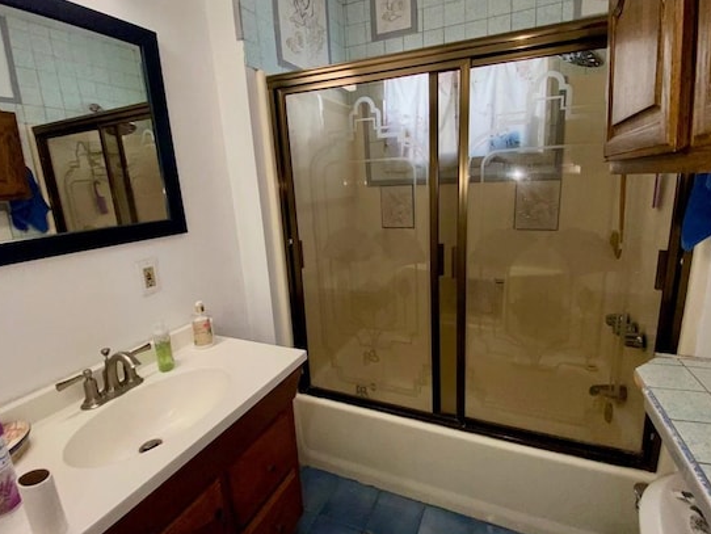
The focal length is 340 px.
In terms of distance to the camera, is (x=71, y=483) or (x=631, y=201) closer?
(x=71, y=483)

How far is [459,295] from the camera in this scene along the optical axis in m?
1.51

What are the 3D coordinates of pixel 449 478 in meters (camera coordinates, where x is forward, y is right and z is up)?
(1.54, 0.42, -0.93)

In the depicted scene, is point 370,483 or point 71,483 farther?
point 370,483

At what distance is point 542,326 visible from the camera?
5.79ft

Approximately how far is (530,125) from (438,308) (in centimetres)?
95

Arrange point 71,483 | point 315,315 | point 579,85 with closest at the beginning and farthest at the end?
point 71,483, point 579,85, point 315,315

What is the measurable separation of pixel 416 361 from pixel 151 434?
1.22 m

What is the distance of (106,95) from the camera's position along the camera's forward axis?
3.70 feet

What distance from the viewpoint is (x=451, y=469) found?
153 centimetres

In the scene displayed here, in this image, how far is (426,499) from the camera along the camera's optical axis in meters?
1.61

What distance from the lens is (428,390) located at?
1.75m

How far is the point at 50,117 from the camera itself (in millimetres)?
997

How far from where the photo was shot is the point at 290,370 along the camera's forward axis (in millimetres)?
1215

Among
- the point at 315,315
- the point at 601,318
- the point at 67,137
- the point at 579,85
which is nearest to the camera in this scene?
the point at 67,137

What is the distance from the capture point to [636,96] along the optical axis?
66cm

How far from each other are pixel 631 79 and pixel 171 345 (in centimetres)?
155

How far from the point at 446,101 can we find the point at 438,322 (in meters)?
0.99

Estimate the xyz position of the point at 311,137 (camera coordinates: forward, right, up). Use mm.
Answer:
(1799, -223, 688)

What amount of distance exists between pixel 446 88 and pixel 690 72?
3.22 ft

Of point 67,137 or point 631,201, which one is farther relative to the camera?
point 631,201

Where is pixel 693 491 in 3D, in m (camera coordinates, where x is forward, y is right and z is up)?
(0.58, 0.60, -0.39)

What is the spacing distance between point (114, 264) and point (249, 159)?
2.17 ft
